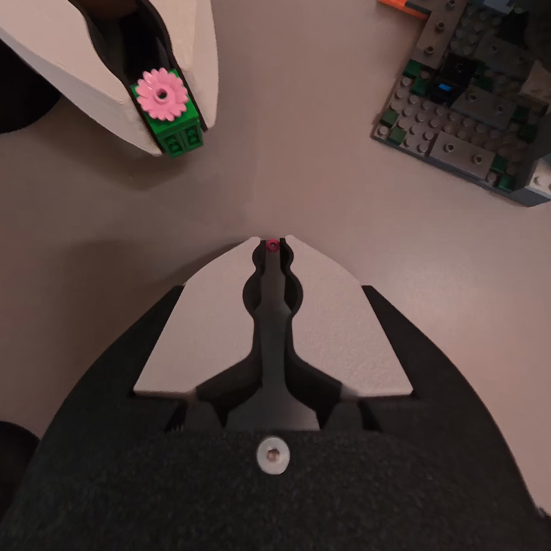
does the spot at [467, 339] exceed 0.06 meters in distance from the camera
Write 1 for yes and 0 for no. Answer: 1
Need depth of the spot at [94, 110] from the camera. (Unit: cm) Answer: 9.4
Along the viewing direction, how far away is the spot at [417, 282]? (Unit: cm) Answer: 15.7
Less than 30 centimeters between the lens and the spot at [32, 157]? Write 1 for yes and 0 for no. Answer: 1
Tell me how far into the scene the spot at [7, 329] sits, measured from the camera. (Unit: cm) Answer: 15.8
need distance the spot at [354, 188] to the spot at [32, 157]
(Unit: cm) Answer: 19.1
